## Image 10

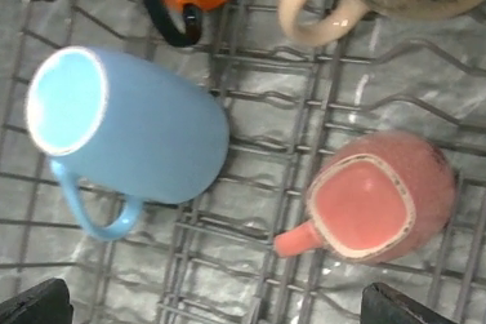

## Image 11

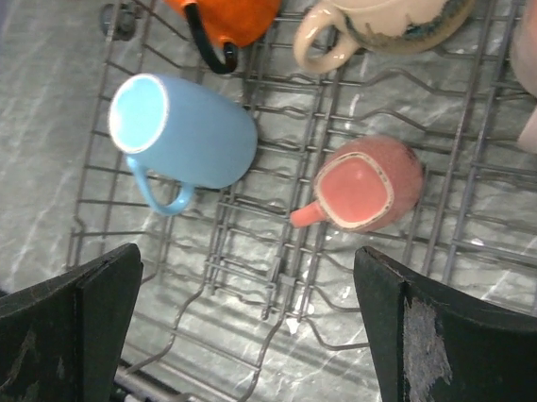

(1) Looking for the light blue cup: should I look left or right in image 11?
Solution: Left.
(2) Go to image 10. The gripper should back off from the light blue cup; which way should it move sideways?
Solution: Right.
